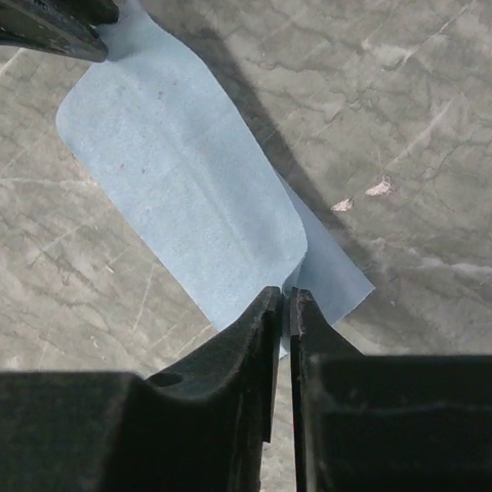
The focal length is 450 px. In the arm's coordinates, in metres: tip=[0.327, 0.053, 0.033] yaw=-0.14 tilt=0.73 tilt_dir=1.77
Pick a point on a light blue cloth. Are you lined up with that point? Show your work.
Light blue cloth: pixel (152, 127)
Where the gripper would land if lowered straight down: (307, 279)
Gap right in the picture ≈ -0.063 m
Gap up in the picture ≈ 0.059 m
Picture right, in the arm's axes = (cos(yaw), sin(yaw)) = (cos(-0.14), sin(-0.14)) = (0.990, -0.140)
Picture up, in the arm's axes = (-sin(yaw), cos(yaw)) = (0.140, 0.990)
Move = gap right × picture right + gap up × picture up = -0.063 × (0.990, -0.140) + 0.059 × (0.140, 0.990) = (-0.054, 0.067) m
Target = tip + move = (0.327, 0.053) + (-0.054, 0.067) = (0.273, 0.120) m
Distance to move = √((-0.054)² + 0.067²) = 0.086 m
Lined up (within 0.02 m)? 0.086 ≥ 0.02, so no
